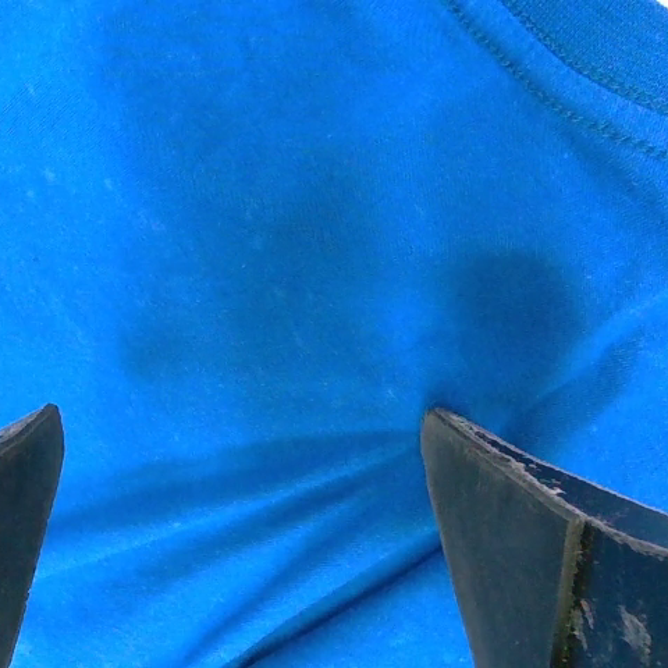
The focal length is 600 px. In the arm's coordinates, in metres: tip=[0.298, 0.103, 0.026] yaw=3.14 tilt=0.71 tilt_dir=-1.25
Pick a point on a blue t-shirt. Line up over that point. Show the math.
Blue t-shirt: at (251, 226)
Spot straight below the gripper: (258, 401)
Offset right in the image ≈ -0.002 m
Offset up in the image ≈ 0.047 m
Image right, in the arm's axes = (cos(yaw), sin(yaw)) = (cos(3.14), sin(3.14)) = (-1.000, 0.002)
Image up, in the arm's axes = (-sin(yaw), cos(yaw)) = (-0.002, -1.000)
Move = offset right × image right + offset up × image up = -0.002 × (-1.000, 0.002) + 0.047 × (-0.002, -1.000) = (0.002, -0.047) m
Target = tip + move = (0.298, 0.103) + (0.002, -0.047) = (0.300, 0.056) m
Length of the move = √(0.002² + (-0.047)²) = 0.047 m
Already lined up (within 0.02 m)? 0.047 ≥ 0.02, so no
